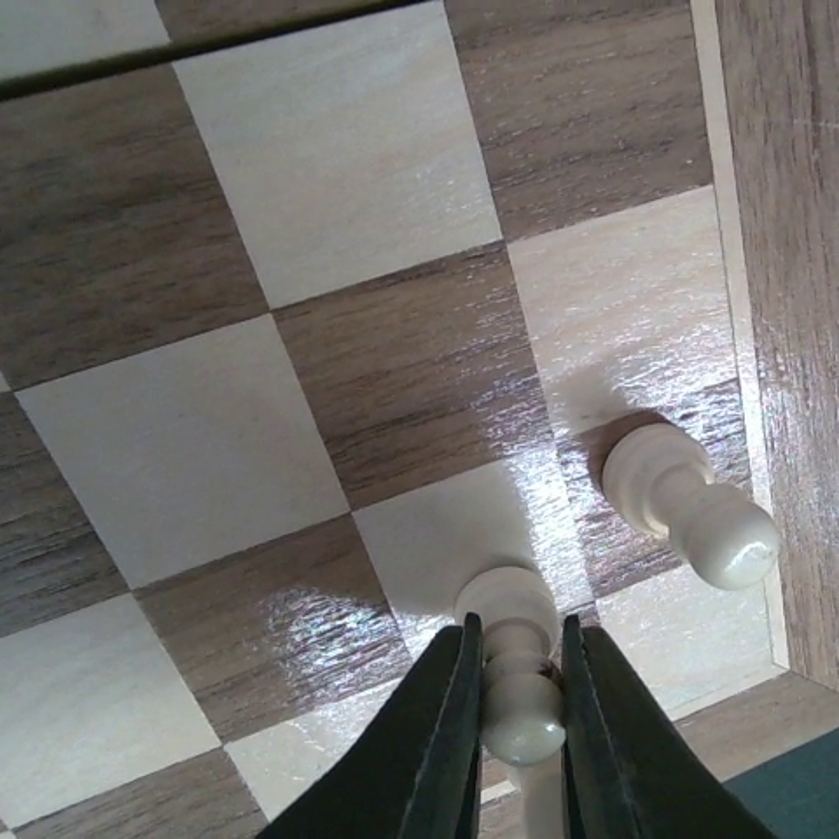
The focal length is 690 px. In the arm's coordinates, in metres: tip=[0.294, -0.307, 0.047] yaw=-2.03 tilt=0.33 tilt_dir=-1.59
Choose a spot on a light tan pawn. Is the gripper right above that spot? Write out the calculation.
Light tan pawn: pixel (521, 673)
Spot straight below the gripper: (524, 660)
Error right in the picture ≈ -0.003 m
Error up in the picture ≈ 0.006 m
Picture right, in the arm's axes = (cos(yaw), sin(yaw)) = (cos(-2.03), sin(-2.03)) = (-0.443, -0.896)
Picture up, in the arm's axes = (-sin(yaw), cos(yaw)) = (0.896, -0.443)
Move = error right × picture right + error up × picture up = -0.003 × (-0.443, -0.896) + 0.006 × (0.896, -0.443) = (0.007, 0.000) m
Target = tip + move = (0.294, -0.307) + (0.007, 0.000) = (0.301, -0.307) m
Distance to move = √(0.007² + 0.000²) = 0.007 m
Lined up (within 0.02 m)? 0.007 < 0.02, so yes
